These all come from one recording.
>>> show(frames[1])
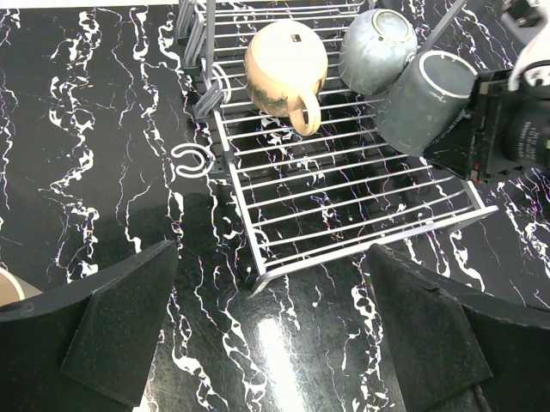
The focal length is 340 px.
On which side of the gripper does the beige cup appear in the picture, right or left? left
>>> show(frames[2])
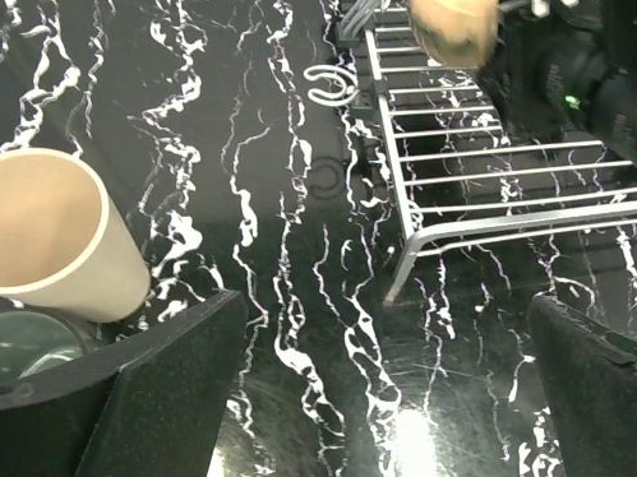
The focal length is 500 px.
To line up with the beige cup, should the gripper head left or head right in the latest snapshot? left
